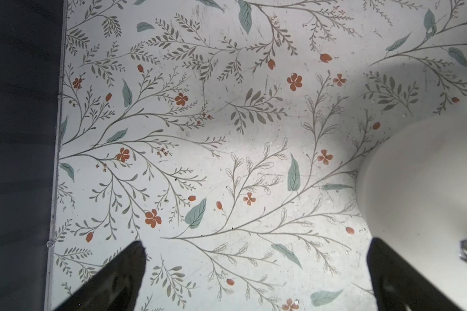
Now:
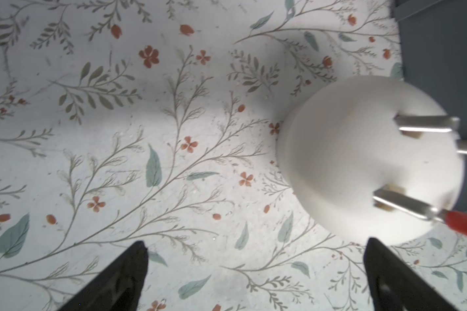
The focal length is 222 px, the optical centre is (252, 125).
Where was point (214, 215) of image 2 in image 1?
[347, 228]
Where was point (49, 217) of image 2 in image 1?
[218, 203]
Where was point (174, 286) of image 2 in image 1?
[306, 289]
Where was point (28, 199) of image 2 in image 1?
[206, 187]
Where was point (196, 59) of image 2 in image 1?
[333, 81]
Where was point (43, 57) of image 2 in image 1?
[224, 85]
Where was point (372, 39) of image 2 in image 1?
out of view
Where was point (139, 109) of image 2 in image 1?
[285, 124]
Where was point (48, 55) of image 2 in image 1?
[227, 84]
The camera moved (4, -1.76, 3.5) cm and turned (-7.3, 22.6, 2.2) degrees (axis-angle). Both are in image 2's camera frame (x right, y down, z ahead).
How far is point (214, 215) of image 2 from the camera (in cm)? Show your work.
Same point in image 1: (347, 228)
Lens distortion: small, but non-square pixels can throw off triangulation
Estimated depth: about 21.2 cm
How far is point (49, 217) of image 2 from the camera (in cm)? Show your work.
Same point in image 1: (218, 203)
Lens distortion: small, but non-square pixels can throw off triangulation
Estimated depth: about 18.0 cm
